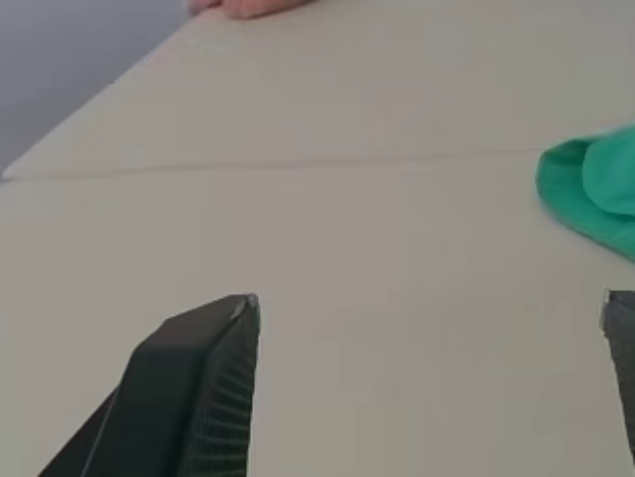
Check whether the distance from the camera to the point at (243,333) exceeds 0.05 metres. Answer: Yes.
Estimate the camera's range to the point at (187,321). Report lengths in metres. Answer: 0.09 metres.
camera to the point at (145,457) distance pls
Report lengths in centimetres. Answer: 7 centimetres.
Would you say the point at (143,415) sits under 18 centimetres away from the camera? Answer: Yes.
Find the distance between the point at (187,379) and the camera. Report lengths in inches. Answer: 3 inches.
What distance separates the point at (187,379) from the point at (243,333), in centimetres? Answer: 2 centimetres.
